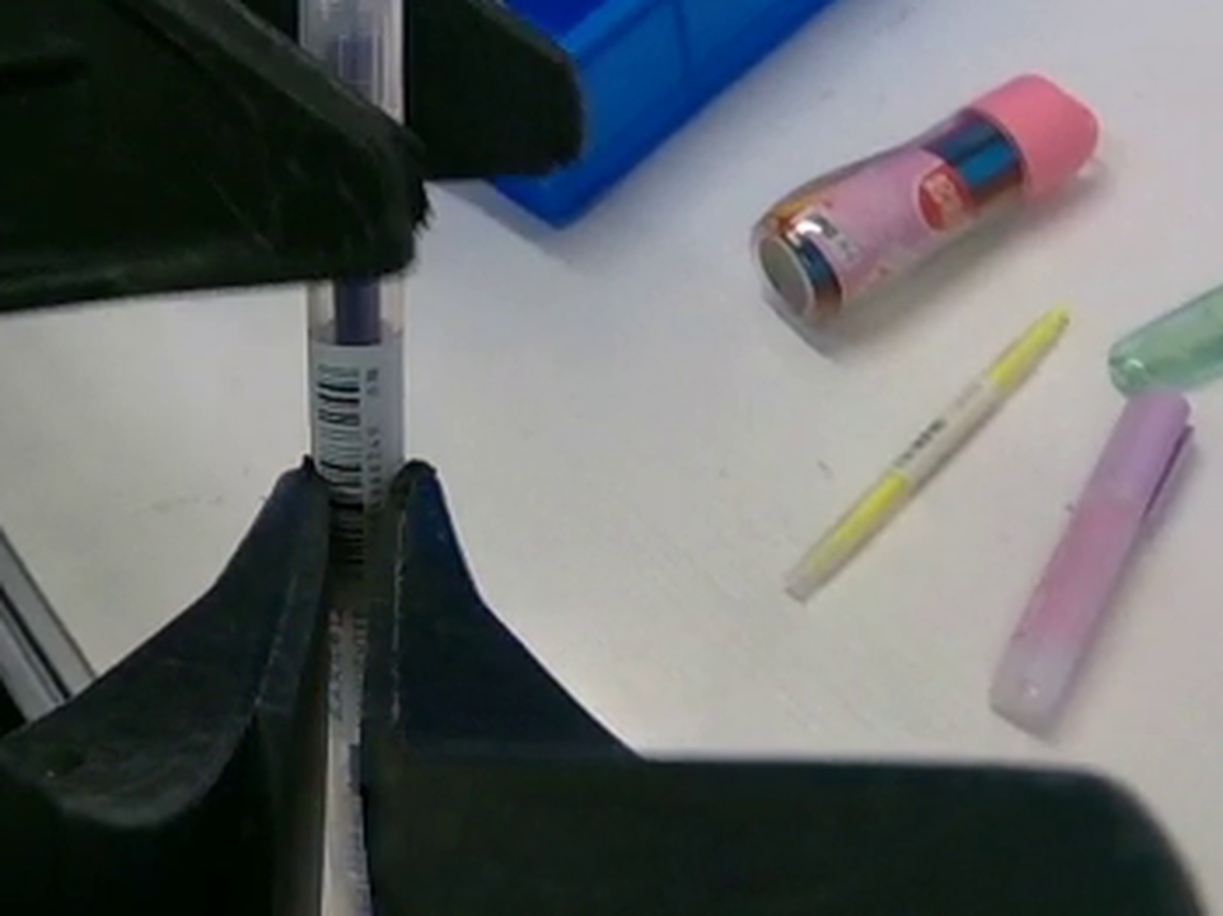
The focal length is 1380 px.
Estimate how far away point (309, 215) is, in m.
0.125
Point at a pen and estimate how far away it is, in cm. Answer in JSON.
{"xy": [969, 410], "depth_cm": 46.5}
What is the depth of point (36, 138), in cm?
13.2
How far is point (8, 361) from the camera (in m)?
0.612
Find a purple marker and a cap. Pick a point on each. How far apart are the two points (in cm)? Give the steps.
Purple marker: pixel (1147, 445), depth ≈ 42.5 cm
Cap: pixel (1050, 124), depth ≈ 49.1 cm
Gap in the image plane ≈ 11.0 cm
Depth gap = 49.1 − 42.5 = 6.6 cm
Straight-line distance = √(gap in the image plane² + depth gap²) = √(11.0² + 6.6²) = 12.8 cm
